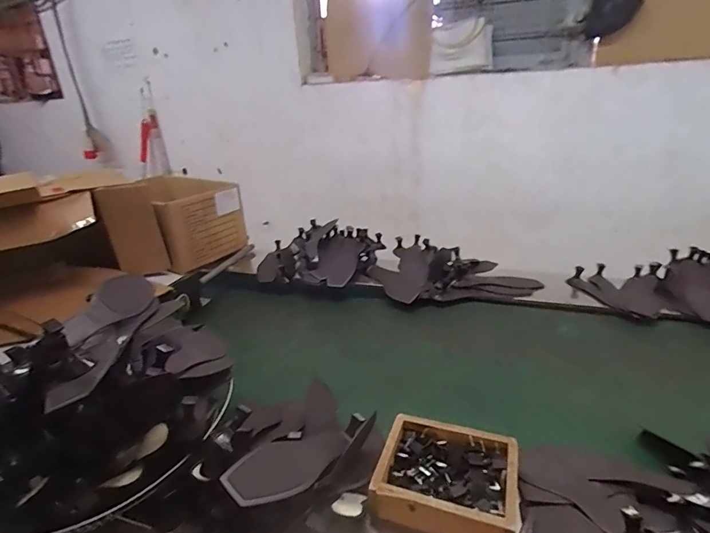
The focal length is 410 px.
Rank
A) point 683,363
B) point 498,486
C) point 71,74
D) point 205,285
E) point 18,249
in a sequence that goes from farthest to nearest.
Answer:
point 71,74, point 205,285, point 18,249, point 683,363, point 498,486

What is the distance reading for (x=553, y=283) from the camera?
1.16 m

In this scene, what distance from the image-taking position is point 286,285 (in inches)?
49.27

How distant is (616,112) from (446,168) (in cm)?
70.7

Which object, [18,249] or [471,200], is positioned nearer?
[18,249]

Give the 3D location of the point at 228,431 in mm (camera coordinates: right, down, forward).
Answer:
(-169, 219, 553)

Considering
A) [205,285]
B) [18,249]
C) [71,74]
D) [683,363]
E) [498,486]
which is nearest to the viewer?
[498,486]

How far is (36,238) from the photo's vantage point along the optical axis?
3.539 feet

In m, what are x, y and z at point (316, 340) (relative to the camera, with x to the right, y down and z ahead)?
(-0.093, 0.176, 0.994)

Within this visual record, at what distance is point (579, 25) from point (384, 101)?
2.732 feet

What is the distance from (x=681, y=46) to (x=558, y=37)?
491 millimetres

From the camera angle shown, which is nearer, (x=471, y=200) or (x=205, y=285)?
(x=205, y=285)

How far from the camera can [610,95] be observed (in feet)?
5.40

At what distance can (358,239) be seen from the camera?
1.32m

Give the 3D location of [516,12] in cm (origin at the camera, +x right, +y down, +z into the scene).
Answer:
(65.0, -102.1, 167.2)

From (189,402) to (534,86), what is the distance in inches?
71.80

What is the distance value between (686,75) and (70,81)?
2652mm

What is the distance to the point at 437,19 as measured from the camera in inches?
68.54

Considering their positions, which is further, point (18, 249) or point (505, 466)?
point (18, 249)

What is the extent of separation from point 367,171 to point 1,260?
1.48m

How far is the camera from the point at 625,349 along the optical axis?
82.1 cm

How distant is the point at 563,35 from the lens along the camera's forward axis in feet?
5.48

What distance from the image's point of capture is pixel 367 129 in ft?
6.70
